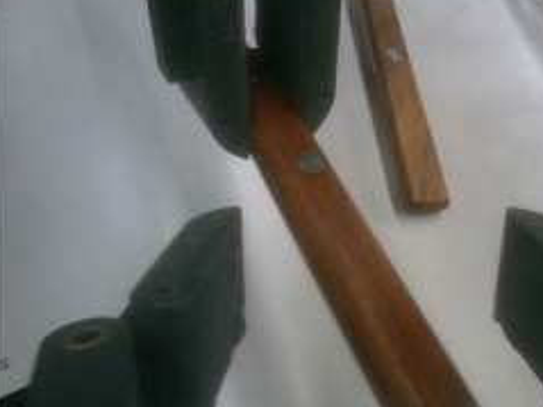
Measured from the camera, the point at 326,62 is 11 centimetres away.
The distance between the camera and the point at 282,196 comes out to 10 centimetres.
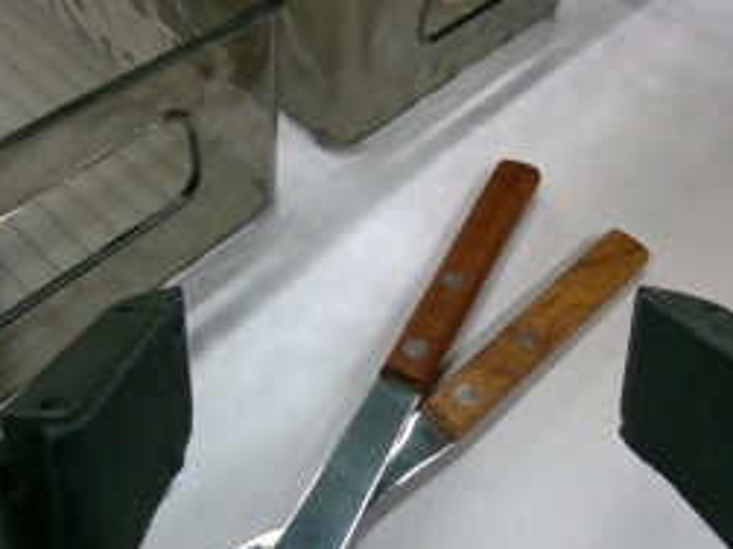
Measured from the camera, the point at 200,305 is 19 centimetres away.
The distance between the camera and the point at 112,194 comes out to 20 centimetres.
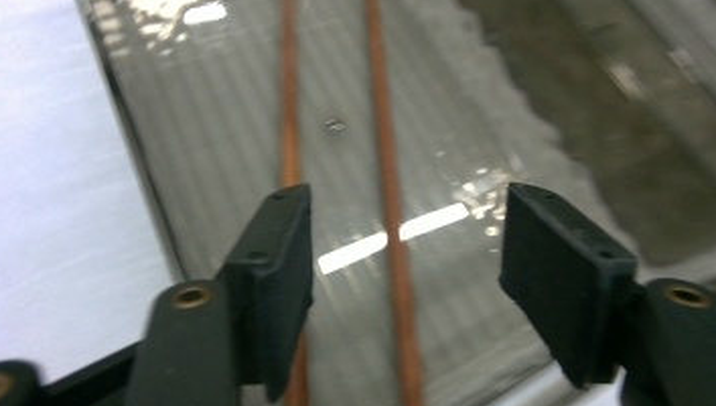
Measured from the camera, the point at 564,287 is 8 centimetres away.
The distance between the camera and the point at 479,327 comes out to 18 centimetres.
